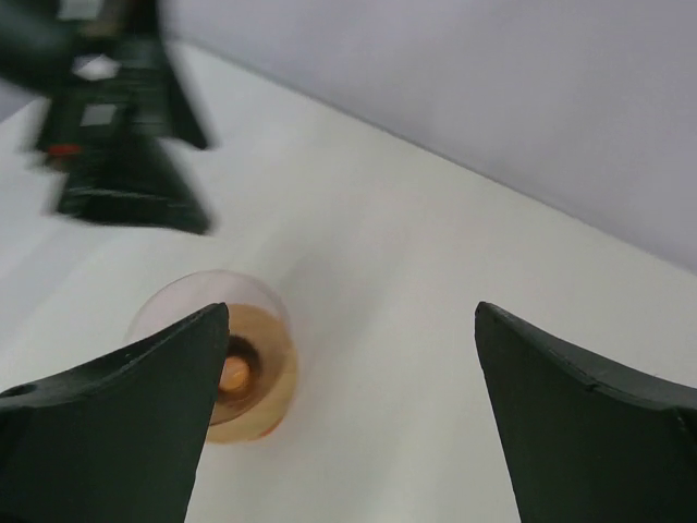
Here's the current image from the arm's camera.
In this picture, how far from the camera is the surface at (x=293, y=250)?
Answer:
Approx. 0.584 metres.
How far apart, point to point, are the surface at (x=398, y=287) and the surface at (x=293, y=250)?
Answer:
Approx. 0.151 metres.
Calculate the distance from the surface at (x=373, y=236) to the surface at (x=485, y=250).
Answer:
Approx. 0.159 metres.
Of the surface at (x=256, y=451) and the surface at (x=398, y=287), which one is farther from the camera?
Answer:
The surface at (x=398, y=287).
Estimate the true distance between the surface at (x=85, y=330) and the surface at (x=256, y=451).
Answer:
Approx. 0.259 metres.
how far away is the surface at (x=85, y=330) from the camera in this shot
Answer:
Approx. 0.515 metres.
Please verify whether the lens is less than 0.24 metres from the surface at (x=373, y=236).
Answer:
No.
